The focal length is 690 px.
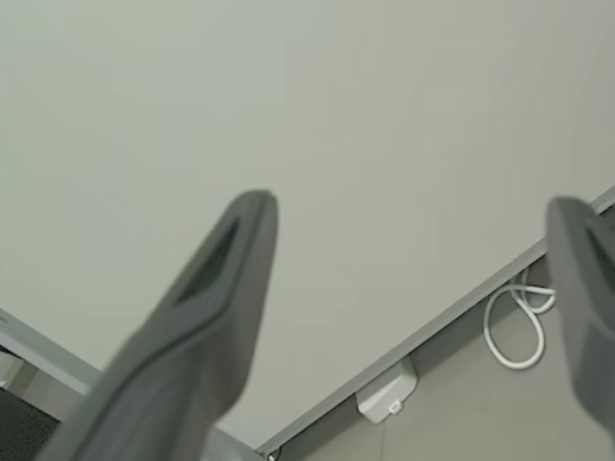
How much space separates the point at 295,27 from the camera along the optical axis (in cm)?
71.8

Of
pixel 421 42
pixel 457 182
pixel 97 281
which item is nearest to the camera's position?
pixel 421 42

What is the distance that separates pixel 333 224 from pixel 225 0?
0.293 m

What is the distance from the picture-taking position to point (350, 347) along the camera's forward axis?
0.969 metres

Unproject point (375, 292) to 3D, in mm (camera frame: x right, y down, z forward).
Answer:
(89, 82, 909)

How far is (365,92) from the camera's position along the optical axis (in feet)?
2.459

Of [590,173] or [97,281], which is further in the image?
[97,281]

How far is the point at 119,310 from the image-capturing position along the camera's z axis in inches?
38.09

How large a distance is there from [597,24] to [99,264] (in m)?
0.672

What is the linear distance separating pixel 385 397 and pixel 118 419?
3.197 feet

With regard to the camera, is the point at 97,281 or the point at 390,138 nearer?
the point at 390,138

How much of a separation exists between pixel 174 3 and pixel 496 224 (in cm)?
44.9

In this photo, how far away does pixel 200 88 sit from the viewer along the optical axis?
77.1 cm

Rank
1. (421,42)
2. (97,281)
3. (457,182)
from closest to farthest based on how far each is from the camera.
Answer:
(421,42) → (457,182) → (97,281)

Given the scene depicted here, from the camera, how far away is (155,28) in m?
0.737

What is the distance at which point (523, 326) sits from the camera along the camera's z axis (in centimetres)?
88.6

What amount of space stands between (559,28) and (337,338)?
1.670 ft

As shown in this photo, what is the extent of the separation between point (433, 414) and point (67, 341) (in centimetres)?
51.1

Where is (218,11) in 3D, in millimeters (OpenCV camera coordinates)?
(-92, -227, 718)

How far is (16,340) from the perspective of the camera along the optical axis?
1.022 meters

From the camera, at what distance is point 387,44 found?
0.716 metres

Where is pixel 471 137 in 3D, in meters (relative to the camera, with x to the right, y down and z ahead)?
(0.187, -0.107, 0.766)
